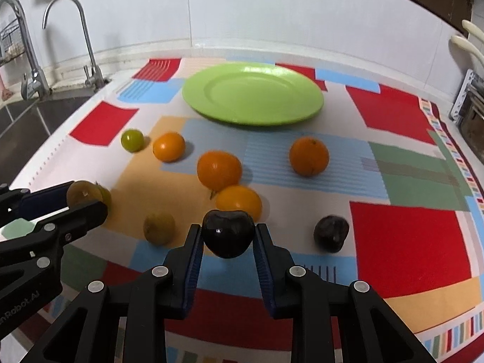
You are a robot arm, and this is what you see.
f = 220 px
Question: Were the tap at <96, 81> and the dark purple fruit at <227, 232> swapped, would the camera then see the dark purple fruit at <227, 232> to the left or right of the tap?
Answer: left

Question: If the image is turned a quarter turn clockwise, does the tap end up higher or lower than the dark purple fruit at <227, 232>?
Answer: higher

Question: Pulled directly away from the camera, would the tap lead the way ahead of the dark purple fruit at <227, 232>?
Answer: yes

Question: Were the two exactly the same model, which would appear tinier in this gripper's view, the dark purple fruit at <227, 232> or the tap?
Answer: the tap

